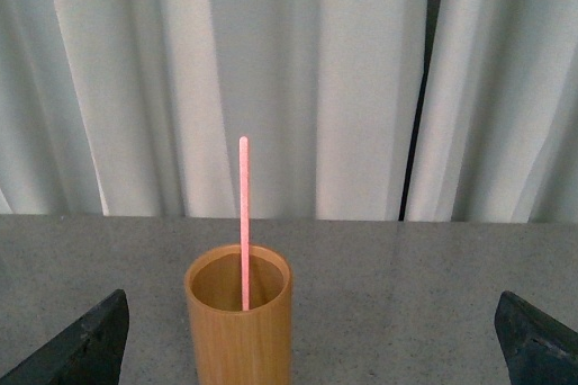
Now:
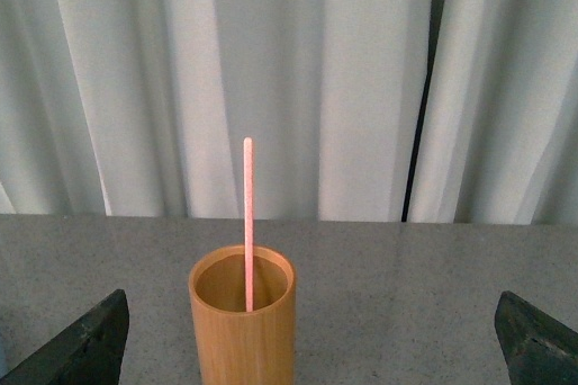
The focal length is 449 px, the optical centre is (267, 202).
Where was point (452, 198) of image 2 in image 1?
[449, 196]
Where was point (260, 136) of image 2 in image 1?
[257, 135]
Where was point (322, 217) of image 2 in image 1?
[319, 216]
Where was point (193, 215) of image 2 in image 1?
[191, 214]
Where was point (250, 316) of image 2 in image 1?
[245, 315]
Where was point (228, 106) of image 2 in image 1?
[225, 105]
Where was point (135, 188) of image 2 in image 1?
[132, 188]
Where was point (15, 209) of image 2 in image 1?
[12, 210]
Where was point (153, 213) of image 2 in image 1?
[150, 212]
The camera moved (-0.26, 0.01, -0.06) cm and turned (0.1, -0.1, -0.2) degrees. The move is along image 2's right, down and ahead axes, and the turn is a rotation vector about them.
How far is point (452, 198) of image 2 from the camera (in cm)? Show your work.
Same point in image 1: (449, 196)
Lens distortion: small
Corrected for the turn = (449, 196) rotated by (-0.1, 0.1, 0.2) degrees = (450, 197)
Parallax in x = 450 − 452 = -2 px, too small to triangulate
Depth ≈ 63.0 cm
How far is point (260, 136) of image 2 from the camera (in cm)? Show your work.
Same point in image 1: (257, 135)
Lens distortion: small
Corrected for the turn = (257, 135) rotated by (-0.1, 0.1, 0.2) degrees = (258, 136)
Parallax in x = 258 − 260 = -2 px, too small to triangulate
Depth ≈ 59.8 cm
